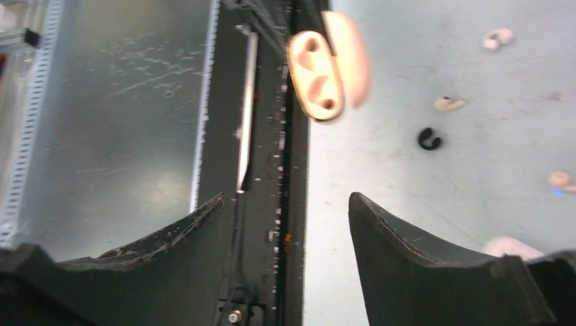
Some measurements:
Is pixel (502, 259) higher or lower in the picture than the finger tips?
Lower.
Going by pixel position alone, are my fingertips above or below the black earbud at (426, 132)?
Below.
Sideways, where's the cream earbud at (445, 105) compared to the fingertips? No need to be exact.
18 centimeters to the right.
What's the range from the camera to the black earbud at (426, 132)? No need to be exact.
Around 33 centimeters.
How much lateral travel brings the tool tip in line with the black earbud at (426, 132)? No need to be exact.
15 centimeters to the right.
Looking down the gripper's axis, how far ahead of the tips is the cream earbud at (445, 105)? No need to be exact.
Around 18 centimeters.
